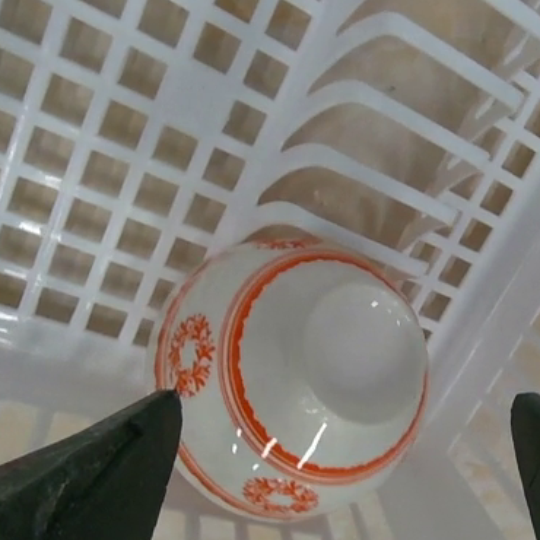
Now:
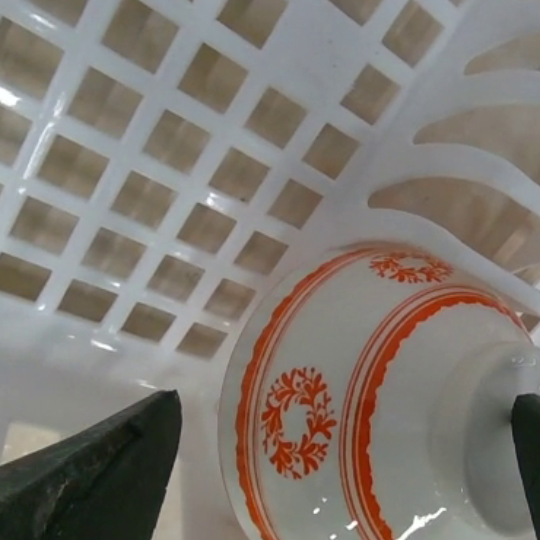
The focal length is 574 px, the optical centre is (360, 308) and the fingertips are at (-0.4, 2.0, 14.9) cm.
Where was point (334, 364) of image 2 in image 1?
[215, 307]
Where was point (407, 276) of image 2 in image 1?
[278, 246]
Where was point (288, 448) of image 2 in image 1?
[184, 374]
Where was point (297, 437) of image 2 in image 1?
[189, 364]
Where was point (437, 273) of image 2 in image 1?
[304, 243]
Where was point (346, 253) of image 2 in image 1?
[243, 242]
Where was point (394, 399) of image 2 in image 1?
[258, 326]
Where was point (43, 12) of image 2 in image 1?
out of view
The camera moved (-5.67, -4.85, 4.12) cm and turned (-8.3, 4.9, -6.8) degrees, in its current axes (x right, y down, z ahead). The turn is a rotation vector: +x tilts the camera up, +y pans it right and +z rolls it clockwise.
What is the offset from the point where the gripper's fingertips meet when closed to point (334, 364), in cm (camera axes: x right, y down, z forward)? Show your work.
In image 1: (215, 307)
Lens distortion: small
With the camera's turn undone = (215, 307) rotated by (8.3, -4.9, 6.8) degrees = (165, 201)
Disparity in x = 165 − 334 = -169 px
Pixels from centre = 165 − 360 = -195 px
Depth = (focal length × move right − pixels from centre × move ahead) / disparity = (574 × (-5.67) − (-195) × 4.12) / (-169) = (-3254.58 − (-803.4)) / (-169) = -2451.18 / (-169) = 14.5 cm
Right of the camera = (x − centre x) × depth / focal length = (334 − 360) × 14.5 / 574 = -0.7 cm
Down from the camera = (y − centre y) × depth / focal length = (364 − 308) × 14.5 / 574 = 1.4 cm
Offset = (right, down, depth) − fingertips = (-0.7, 1.4, 14.5) − (-0.4, 2.0, 14.9) = (-0.3, -0.6, -0.4) cm
Would the fingertips close on that exact spot? yes
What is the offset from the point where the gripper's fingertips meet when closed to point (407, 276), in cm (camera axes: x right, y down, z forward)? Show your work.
In image 1: (278, 246)
Lens distortion: small
With the camera's turn undone = (278, 246) rotated by (8.3, -4.9, 6.8) degrees = (238, 146)
Disparity in x = 238 − 407 = -169 px
Pixels from centre = 238 − 360 = -122 px
Depth = (focal length × move right − pixels from centre × move ahead) / disparity = (574 × (-5.67) − (-122) × 4.12) / (-169) = (-3254.58 − (-502.64)) / (-169) = -2751.94 / (-169) = 16.3 cm
Right of the camera = (x − centre x) × depth / focal length = (407 − 360) × 16.3 / 574 = 1.3 cm
Down from the camera = (y − centre y) × depth / focal length = (276 − 308) × 16.3 / 574 = -0.9 cm
Offset = (right, down, depth) − fingertips = (1.3, -0.9, 16.3) − (-0.4, 2.0, 14.9) = (1.7, -2.9, 1.4) cm
Would the fingertips close on that exact spot? no
